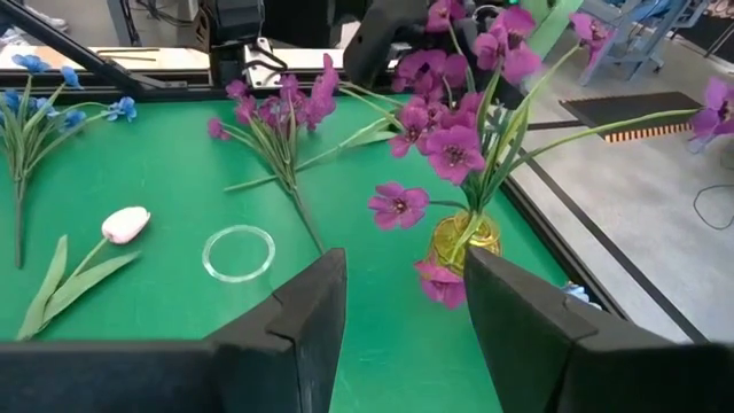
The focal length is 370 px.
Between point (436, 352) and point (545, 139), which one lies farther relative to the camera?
point (545, 139)

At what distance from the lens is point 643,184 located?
211.8cm

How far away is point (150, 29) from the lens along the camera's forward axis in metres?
2.12

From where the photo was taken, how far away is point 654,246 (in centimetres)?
176.7

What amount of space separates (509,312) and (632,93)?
366.8 cm

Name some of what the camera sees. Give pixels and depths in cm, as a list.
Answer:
- vase (466, 234): 34.5 cm

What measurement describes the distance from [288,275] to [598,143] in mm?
2527

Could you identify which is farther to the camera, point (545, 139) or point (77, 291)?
point (545, 139)

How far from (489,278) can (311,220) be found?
0.38 metres

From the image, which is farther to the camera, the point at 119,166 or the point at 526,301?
the point at 119,166

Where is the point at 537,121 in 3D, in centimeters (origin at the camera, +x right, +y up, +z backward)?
(112.4, 53.4, -241.3)

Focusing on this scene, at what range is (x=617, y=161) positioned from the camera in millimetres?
2235

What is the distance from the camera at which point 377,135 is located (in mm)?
586

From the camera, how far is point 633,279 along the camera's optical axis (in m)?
1.59

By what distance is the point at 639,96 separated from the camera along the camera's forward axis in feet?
9.60

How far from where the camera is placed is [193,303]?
1.176 feet

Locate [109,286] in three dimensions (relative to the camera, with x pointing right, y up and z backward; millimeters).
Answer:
(-250, -82, -357)

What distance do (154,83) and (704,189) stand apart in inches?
111.78
